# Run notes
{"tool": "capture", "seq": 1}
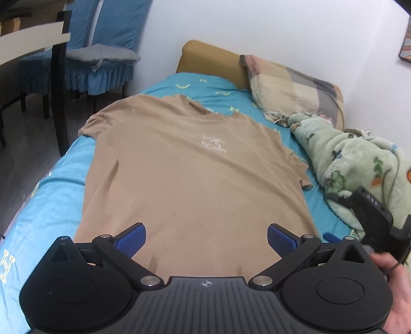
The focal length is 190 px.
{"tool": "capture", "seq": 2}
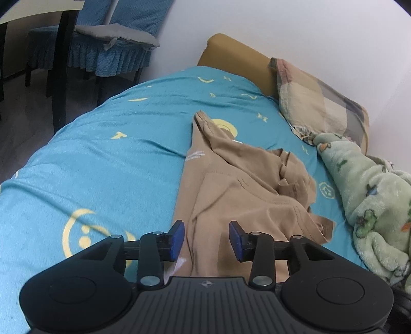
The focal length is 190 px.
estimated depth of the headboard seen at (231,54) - 778 mm
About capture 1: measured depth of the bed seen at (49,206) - 210 mm
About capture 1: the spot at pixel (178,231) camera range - 260 mm
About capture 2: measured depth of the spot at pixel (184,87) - 461 mm
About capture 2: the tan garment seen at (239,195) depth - 221 mm
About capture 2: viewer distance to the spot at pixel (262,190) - 249 mm
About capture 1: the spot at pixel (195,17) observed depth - 833 mm
